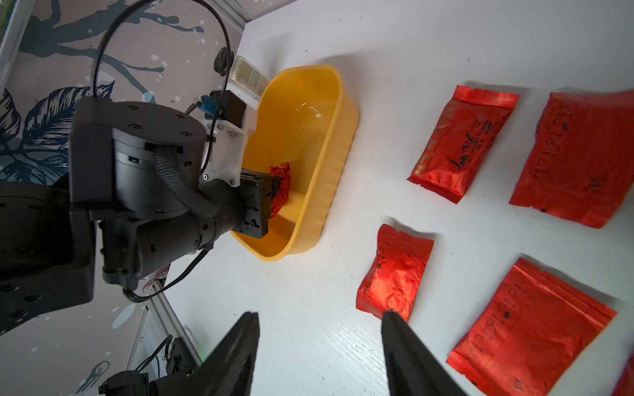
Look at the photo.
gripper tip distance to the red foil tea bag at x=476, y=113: 0.229 metres.
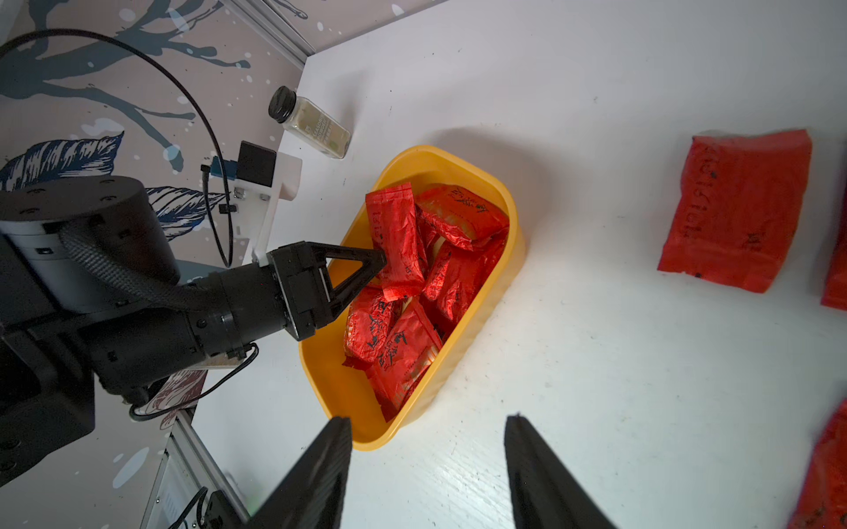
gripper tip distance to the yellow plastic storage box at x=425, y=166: 0.246 metres.
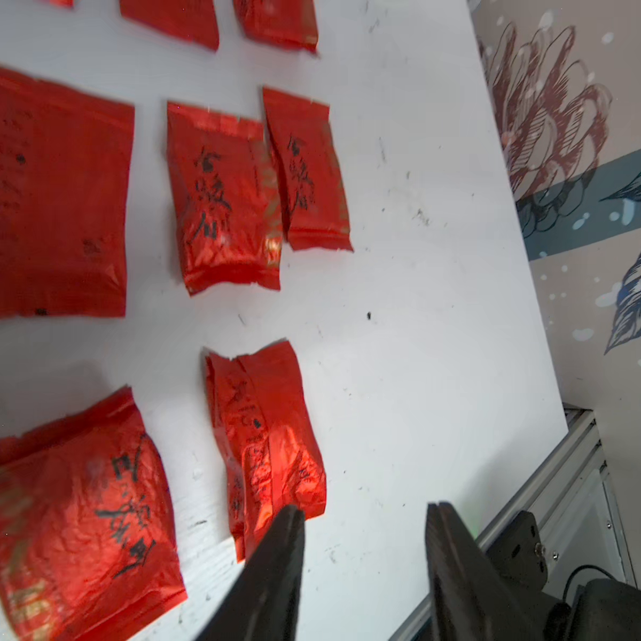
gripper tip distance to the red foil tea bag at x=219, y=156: 0.187 metres.
